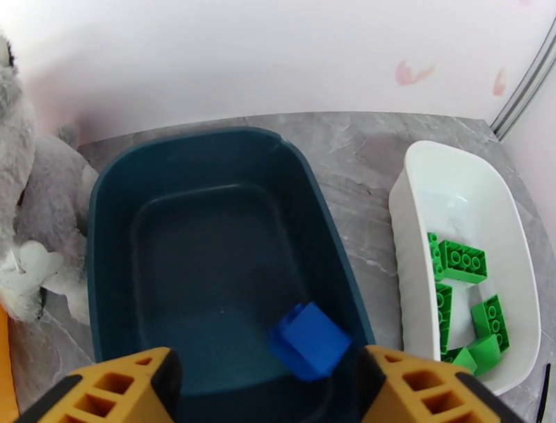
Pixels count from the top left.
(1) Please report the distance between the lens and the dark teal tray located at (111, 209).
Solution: approximately 0.200m
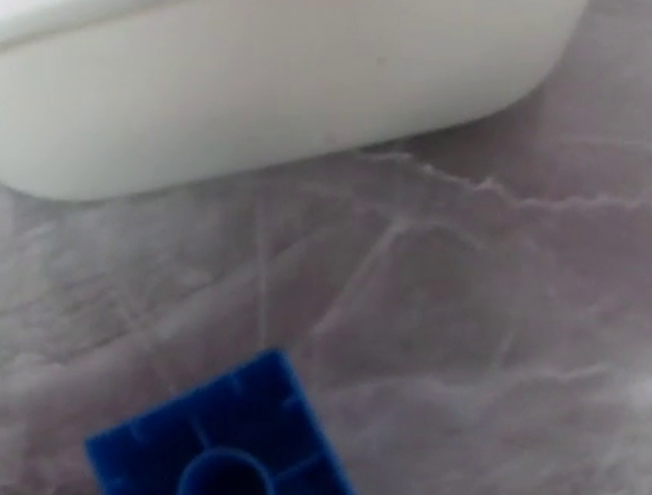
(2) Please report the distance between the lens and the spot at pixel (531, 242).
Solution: approximately 0.121m
